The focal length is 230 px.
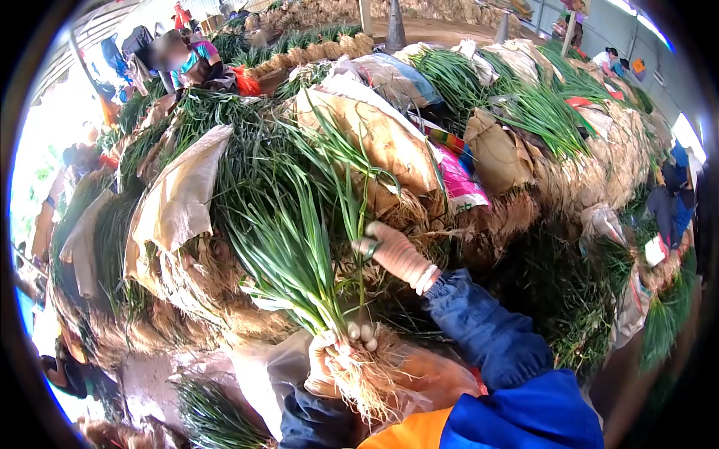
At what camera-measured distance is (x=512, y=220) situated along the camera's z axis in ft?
2.017

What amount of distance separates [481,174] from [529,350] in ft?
1.825

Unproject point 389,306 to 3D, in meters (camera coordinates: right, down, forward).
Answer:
(0.073, 0.222, 0.590)

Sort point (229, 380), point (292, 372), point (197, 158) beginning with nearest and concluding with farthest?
point (292, 372) → point (197, 158) → point (229, 380)

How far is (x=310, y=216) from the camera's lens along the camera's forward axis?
1.323 ft

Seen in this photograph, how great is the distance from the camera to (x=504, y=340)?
0.247 metres

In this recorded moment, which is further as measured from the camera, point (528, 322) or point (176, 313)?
point (176, 313)

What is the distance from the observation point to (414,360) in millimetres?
390

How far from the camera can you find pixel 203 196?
46.4cm

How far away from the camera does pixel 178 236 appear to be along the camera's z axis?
1.269 ft

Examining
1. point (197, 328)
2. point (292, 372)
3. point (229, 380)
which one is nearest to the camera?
point (292, 372)

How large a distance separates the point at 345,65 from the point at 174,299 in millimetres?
1003

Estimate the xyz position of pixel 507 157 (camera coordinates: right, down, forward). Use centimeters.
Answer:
(45.7, -20.9, 59.6)

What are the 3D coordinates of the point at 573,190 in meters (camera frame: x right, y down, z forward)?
(0.810, -0.127, 0.594)

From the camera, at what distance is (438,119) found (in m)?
0.778

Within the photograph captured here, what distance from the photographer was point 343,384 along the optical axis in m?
0.263

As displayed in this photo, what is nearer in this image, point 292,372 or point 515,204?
point 292,372

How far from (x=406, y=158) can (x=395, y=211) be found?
0.387ft

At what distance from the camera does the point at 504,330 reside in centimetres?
26.5

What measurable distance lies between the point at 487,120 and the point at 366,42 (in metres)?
1.610

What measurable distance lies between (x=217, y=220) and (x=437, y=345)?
0.677 metres

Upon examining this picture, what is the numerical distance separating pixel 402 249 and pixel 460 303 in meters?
0.122

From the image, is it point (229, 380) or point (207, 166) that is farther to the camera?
point (229, 380)
